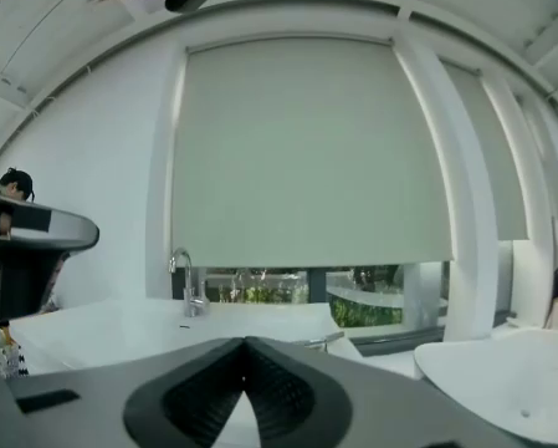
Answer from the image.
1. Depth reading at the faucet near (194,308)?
Roughly 591 mm.
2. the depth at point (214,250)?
The depth is 865 mm.
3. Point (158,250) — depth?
About 779 mm from the camera.
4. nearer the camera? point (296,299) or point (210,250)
Point (210,250) is in front.
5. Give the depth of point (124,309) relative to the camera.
Looks like 576 mm.
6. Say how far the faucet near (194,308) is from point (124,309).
345 mm
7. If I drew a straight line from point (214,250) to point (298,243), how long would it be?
408 mm or so.
